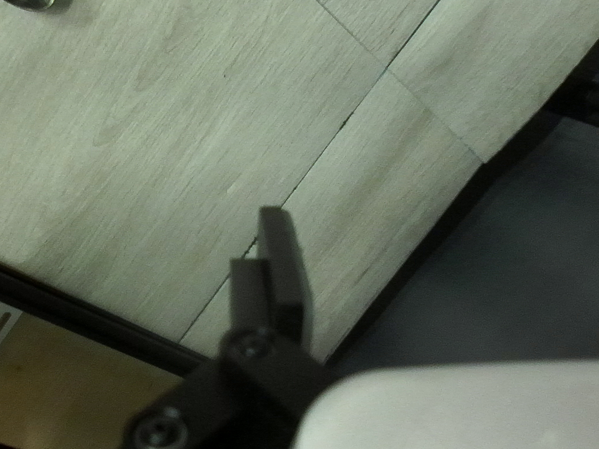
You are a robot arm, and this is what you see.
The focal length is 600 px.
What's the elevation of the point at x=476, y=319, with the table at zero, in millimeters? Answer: It's 38 mm up.
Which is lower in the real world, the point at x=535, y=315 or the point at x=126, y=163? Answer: It's the point at x=126, y=163.
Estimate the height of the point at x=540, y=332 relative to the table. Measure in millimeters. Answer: It's 94 mm up.
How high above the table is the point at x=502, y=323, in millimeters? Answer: It's 61 mm up.
